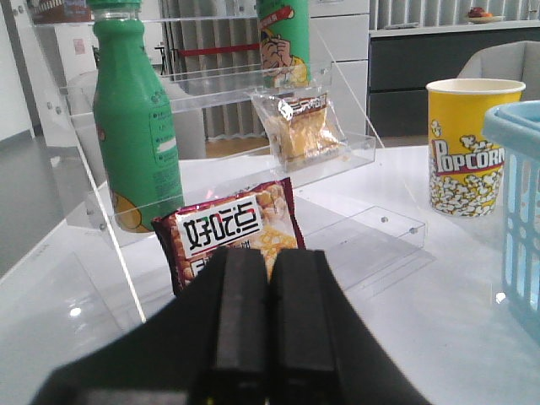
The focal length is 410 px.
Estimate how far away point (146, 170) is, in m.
0.361
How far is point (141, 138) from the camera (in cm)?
35.2
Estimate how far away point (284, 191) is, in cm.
41.0
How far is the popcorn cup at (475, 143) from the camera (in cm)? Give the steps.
Physical size ≈ 20.1 cm
Edges: (475, 78), (475, 217)
Size in the image = 217 - 78 = 139 px
Depth = focal length · physical size / size in the image = 410 · 20.1 / 139 = 59.3 cm
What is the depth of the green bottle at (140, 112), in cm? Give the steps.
Physical size ≈ 6.4 cm
Edges: (95, 120), (170, 107)
Size in the image = √((170 - 95)² + (120 - 107)²) = 76 px
Depth = focal length · physical size / size in the image = 410 · 6.4 / 76 = 34.5 cm
